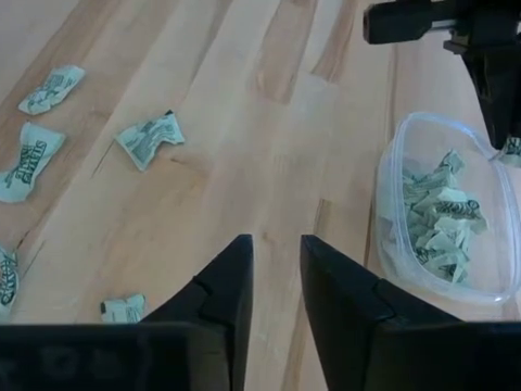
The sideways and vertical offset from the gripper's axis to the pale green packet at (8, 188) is 6.6 in left and 0.8 in down.
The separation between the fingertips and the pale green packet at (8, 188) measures 8.1 in.
